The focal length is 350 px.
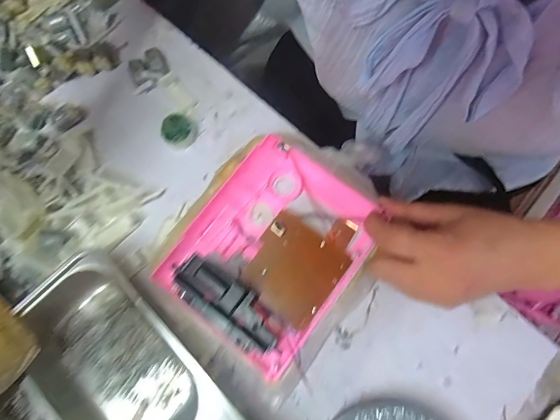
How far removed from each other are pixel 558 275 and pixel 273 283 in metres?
0.21

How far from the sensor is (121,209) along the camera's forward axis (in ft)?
1.12

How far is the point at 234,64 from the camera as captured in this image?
94.8 cm

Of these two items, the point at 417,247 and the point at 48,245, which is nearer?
the point at 417,247

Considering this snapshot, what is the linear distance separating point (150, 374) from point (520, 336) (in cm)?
32.6

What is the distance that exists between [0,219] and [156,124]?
16.7 centimetres

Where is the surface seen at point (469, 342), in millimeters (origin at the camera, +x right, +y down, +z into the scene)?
(167, 116, 311)

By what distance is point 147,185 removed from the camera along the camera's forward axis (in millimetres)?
357

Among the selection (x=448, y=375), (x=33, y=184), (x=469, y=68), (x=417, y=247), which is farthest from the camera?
(x=33, y=184)

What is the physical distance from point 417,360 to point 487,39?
0.825 feet

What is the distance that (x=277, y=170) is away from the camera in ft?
1.05

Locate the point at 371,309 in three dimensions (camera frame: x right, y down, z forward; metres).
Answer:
(0.083, 0.090, 0.321)

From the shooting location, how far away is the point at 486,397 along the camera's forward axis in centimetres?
30.0

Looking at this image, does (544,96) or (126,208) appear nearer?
(544,96)

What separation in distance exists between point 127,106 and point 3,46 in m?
0.14

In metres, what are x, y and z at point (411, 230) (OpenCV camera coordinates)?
(0.097, 0.015, 0.260)

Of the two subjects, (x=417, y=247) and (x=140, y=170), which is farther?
(x=140, y=170)

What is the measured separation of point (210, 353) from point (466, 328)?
0.744 feet

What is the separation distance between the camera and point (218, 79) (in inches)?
14.97

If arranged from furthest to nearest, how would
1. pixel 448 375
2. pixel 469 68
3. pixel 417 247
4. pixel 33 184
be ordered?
1. pixel 33 184
2. pixel 448 375
3. pixel 417 247
4. pixel 469 68

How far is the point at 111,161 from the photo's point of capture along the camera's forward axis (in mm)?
364

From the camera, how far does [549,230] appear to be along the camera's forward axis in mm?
257

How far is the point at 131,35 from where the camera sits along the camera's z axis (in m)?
0.40
